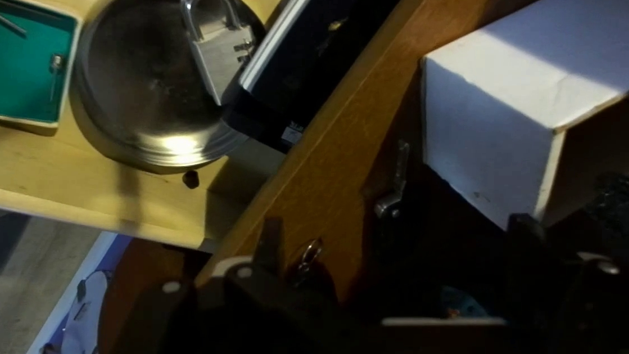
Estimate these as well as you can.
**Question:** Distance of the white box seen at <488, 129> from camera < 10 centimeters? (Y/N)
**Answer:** N

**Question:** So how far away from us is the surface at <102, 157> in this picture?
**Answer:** Approx. 30.9 centimeters

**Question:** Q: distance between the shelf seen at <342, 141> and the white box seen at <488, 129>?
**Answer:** Approx. 7.8 centimeters

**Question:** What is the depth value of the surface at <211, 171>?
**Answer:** Approx. 36.2 centimeters

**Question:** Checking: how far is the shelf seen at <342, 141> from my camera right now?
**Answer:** Approx. 24.0 centimeters

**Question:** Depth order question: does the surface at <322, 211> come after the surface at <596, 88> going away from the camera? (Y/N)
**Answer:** Y

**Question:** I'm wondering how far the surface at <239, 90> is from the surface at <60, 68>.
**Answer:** Approx. 11.0 centimeters

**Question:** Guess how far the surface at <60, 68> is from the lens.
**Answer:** Approx. 25.9 centimeters

